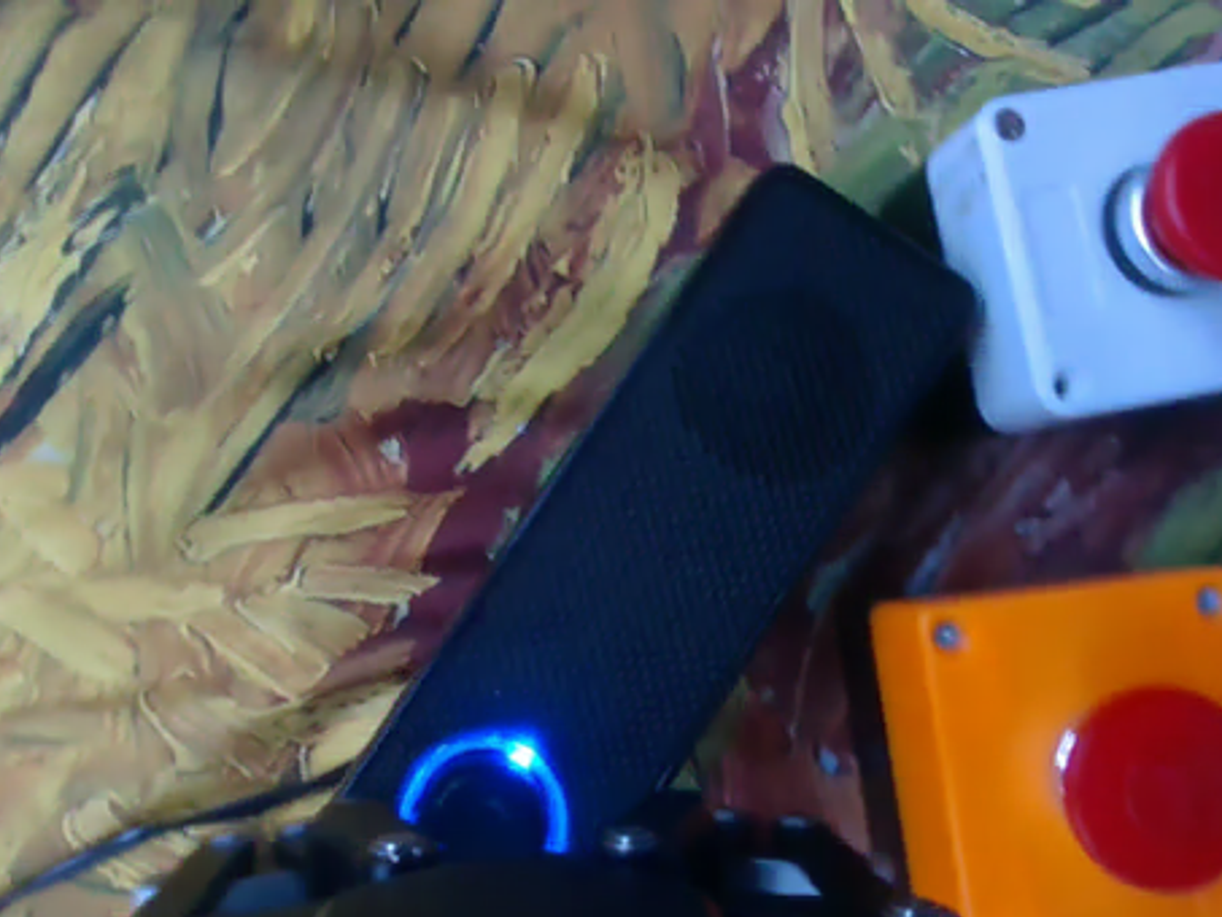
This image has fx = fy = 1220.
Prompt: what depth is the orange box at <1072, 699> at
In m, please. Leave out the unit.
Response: 0.262

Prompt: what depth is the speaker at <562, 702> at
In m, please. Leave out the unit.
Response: 0.266

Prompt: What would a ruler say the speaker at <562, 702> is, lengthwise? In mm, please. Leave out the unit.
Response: 163

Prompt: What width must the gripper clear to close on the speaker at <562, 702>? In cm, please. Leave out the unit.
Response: 5.7

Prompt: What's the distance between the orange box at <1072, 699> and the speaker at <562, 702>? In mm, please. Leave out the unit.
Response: 109

